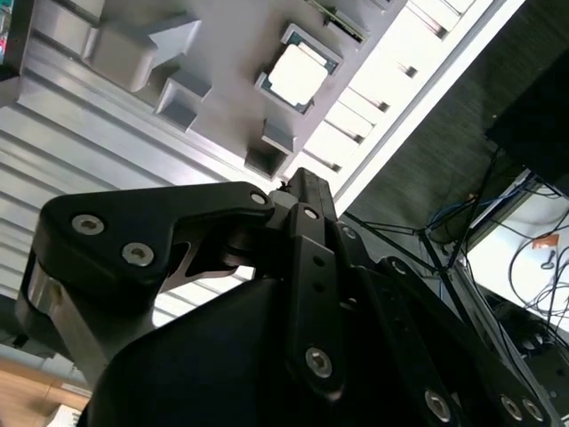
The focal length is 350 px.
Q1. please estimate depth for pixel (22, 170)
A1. 0.394 m

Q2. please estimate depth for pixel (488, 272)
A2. 1.386 m

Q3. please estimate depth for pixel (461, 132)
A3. 1.220 m

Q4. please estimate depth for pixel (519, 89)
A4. 1.130 m

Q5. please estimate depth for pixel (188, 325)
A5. 0.066 m

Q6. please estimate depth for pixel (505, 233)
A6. 1.279 m

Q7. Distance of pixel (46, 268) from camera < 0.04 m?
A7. no

